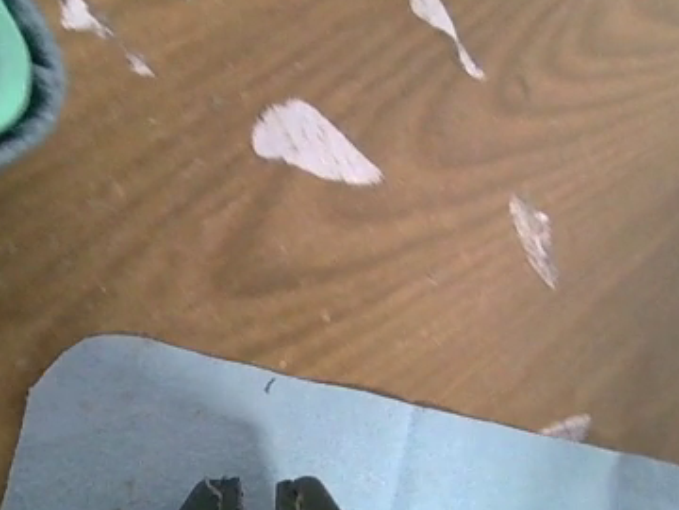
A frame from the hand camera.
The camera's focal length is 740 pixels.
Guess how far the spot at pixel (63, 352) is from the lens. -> 8.6 centimeters.
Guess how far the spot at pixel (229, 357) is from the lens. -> 9.9 centimeters.
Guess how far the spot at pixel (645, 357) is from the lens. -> 15.2 centimeters.
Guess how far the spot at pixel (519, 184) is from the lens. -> 13.4 centimeters.
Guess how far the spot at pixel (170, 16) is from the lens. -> 9.6 centimeters.
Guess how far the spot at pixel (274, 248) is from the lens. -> 10.4 centimeters.
